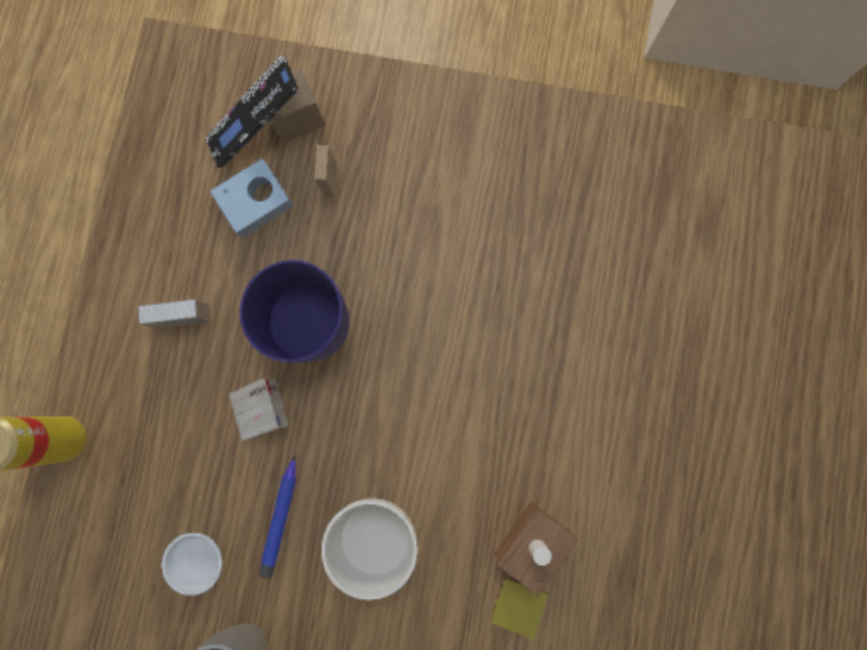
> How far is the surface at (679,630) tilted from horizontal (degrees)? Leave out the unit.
0
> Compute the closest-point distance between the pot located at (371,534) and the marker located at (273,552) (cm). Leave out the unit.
5.8
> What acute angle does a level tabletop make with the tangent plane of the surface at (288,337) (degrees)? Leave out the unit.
1
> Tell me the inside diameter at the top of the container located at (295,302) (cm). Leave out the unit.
10.3
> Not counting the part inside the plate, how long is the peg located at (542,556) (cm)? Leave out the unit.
3.5
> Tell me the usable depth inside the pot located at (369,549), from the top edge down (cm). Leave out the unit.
5.4
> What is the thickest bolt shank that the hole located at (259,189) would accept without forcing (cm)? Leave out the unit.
3.0
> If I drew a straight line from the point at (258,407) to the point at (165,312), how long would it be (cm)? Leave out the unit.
15.1
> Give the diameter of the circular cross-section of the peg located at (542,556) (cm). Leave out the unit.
1.8
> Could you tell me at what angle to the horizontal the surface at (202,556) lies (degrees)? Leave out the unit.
0
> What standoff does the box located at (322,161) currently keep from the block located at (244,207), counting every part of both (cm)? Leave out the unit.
3.9
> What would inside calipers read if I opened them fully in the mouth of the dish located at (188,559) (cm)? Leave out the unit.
6.1
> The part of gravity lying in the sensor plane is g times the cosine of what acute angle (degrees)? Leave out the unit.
83
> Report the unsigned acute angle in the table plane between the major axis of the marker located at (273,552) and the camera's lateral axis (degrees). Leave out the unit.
77
